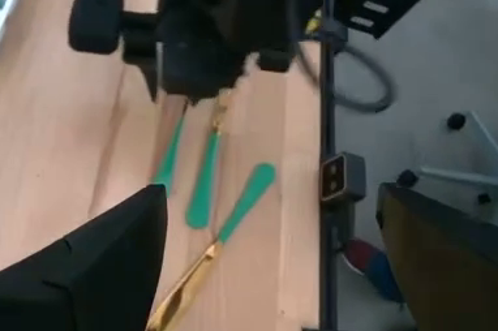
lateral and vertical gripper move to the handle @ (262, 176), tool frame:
Right: 20 millimeters and down: 140 millimeters.
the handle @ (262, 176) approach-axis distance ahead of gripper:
312 millimeters.
